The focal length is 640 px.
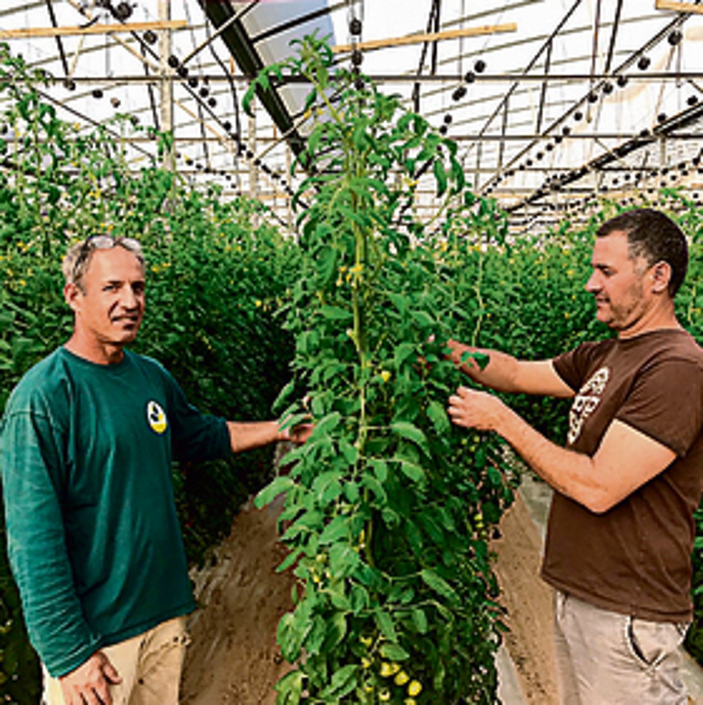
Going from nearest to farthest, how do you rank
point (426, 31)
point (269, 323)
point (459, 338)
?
point (459, 338) → point (269, 323) → point (426, 31)

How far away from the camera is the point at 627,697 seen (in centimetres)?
164

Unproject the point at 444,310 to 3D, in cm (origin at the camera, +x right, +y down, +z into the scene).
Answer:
(29, -13, 197)

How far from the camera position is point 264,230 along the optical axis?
19.5 ft

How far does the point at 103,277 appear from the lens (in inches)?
64.2

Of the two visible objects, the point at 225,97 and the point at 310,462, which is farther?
the point at 225,97

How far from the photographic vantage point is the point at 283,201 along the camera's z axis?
76.3 feet

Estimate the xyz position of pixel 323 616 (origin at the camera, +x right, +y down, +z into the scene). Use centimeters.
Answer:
(-7, 69, 169)

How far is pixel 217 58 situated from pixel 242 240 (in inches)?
134

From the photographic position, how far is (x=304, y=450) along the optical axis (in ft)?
5.13

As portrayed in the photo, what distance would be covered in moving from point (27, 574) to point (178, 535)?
1.42ft

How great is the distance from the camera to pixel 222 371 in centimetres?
375

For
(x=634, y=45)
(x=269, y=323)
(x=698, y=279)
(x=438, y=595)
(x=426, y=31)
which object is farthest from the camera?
(x=634, y=45)

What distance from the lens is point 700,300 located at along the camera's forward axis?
10.1ft

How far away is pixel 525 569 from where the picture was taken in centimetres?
392

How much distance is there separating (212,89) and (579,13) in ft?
21.2

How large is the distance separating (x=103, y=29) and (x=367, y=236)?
5.22 metres

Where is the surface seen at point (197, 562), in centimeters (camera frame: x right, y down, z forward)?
(-86, 117, 360)

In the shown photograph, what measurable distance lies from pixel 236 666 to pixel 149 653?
1.44m

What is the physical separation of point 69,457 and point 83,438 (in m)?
0.06

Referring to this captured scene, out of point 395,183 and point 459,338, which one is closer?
point 395,183

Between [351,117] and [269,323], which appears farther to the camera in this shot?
[269,323]

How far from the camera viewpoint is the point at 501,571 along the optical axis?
391 centimetres
